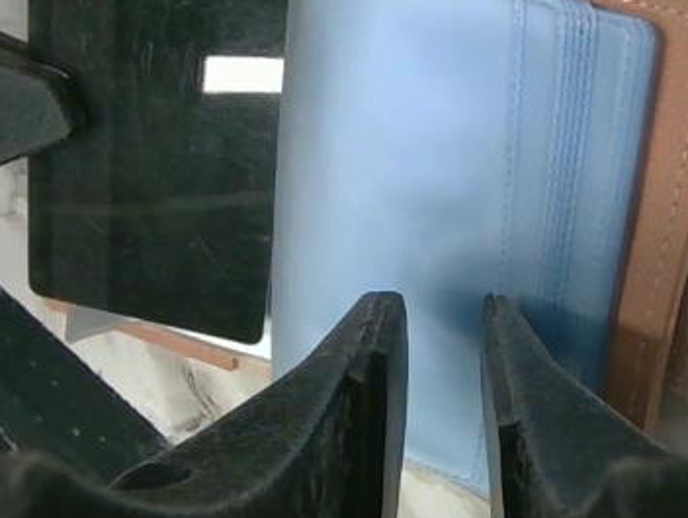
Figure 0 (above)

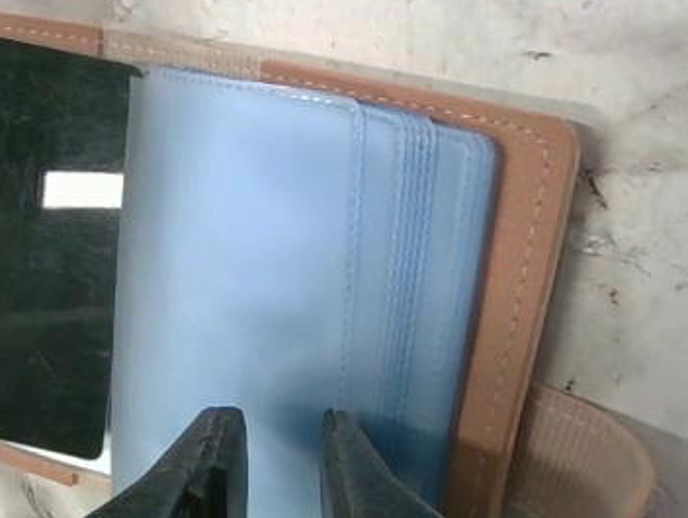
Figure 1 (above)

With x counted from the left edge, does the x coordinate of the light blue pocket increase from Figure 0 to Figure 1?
no

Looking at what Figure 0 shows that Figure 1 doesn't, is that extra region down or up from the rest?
down

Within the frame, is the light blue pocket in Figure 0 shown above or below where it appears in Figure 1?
above

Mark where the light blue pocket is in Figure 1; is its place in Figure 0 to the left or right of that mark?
right

